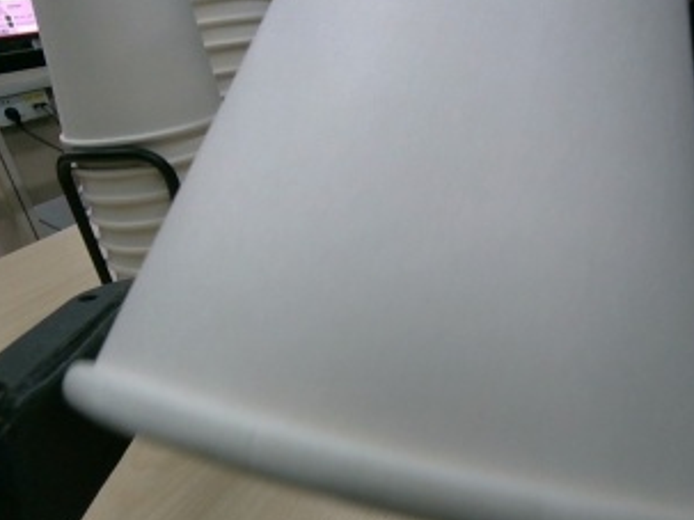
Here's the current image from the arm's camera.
How much distance separates the camera from point 172,468? Answer in a sentence. Point 172,468 is at a depth of 22.7 cm.
what is distance of point 21,184 to the camera
Answer in a sentence. From the lens, point 21,184 is about 162.2 cm away.
Okay, point 477,317 versus point 104,108: which one's closer to the camera? Answer in a sentence. For point 477,317 versus point 104,108, closer to the camera is point 477,317.
For my depth test, please say which of point 10,12 and point 317,505 is the farther object. Answer in a sentence. Of point 10,12 and point 317,505, the one sitting further away is point 10,12.
Say whether point 273,376 is located less than 12 cm from the camera that shot this. Yes.
